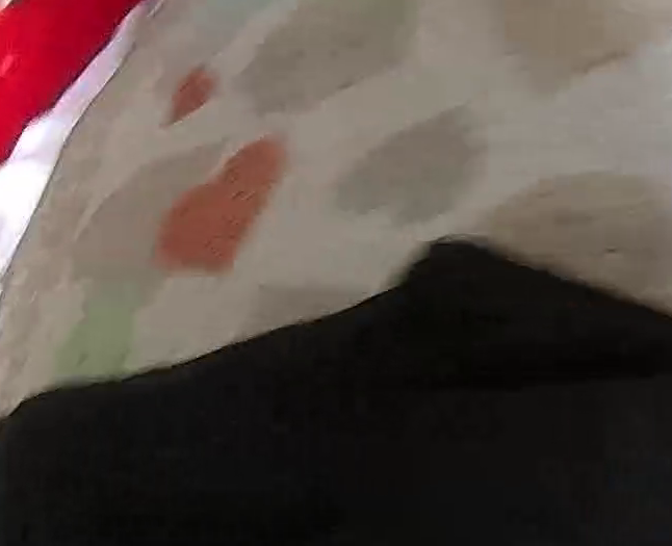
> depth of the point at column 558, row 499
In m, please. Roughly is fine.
0.15m
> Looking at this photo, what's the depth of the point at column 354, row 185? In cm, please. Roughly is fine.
29cm
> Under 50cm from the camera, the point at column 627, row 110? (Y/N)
Y
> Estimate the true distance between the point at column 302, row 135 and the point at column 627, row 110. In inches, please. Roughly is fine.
7in
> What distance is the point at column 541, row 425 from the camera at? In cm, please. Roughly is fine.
16cm
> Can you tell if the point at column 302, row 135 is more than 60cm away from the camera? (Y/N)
N
